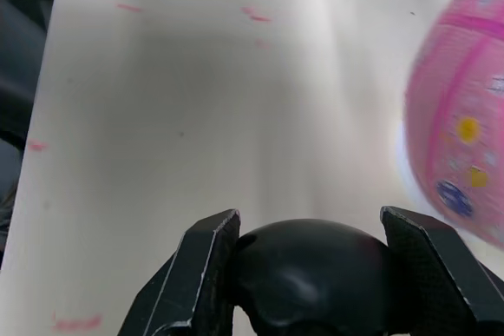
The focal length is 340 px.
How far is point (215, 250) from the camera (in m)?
0.071
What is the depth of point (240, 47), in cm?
24.2
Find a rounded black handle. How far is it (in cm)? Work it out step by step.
Location: (317, 285)
Endpoints: (245, 312), (398, 268)
Apparent span = √((398 − 245)² + (312 − 268)²) = 159 px
Real span ≈ 3.5 cm
Distance = focal length × real span ÷ apparent span = 340 × 3.5 ÷ 159 = 7.5 cm
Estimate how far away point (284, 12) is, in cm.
26.3
